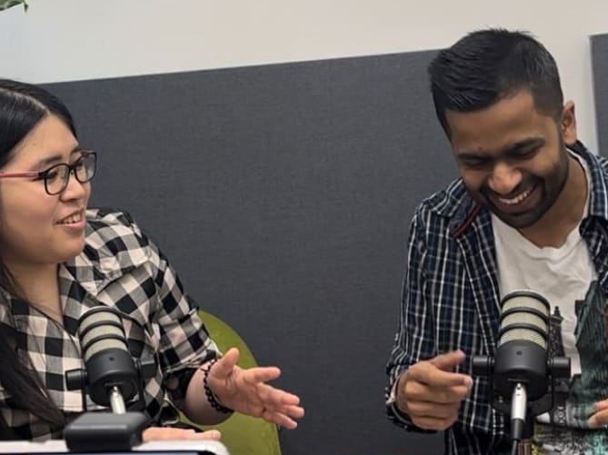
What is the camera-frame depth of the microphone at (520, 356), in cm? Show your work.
Edges: (528, 290), (518, 439)
Physical size across the line of sight ≈ 15.0 cm
Apparent size = √((528 - 518)² + (439 - 290)²) = 149 px
Focal length ≈ 890 px
Distance from the camera = focal length × physical size / apparent size = 890 × 15.0 / 149 = 89.6 cm
